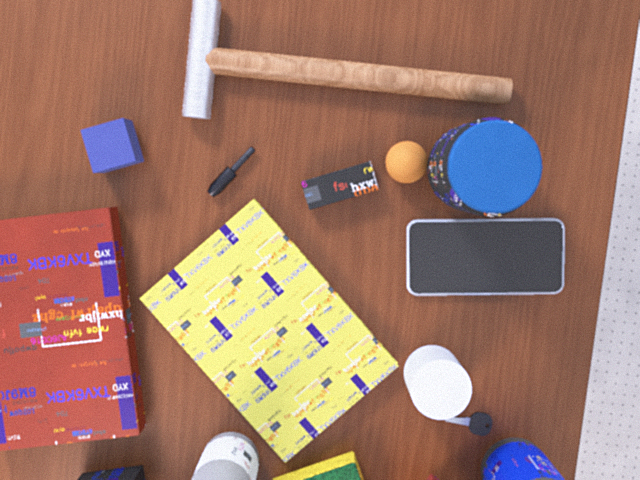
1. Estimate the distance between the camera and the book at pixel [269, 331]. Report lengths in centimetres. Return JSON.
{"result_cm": 87.6}
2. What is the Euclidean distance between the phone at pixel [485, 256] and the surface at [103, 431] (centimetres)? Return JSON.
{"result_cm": 40.4}
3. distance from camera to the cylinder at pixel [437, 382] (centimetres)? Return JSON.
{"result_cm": 82.4}
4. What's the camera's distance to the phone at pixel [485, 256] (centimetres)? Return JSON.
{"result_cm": 87.8}
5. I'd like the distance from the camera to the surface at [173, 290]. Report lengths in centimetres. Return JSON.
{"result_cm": 87.3}
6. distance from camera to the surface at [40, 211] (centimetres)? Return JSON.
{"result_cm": 88.4}
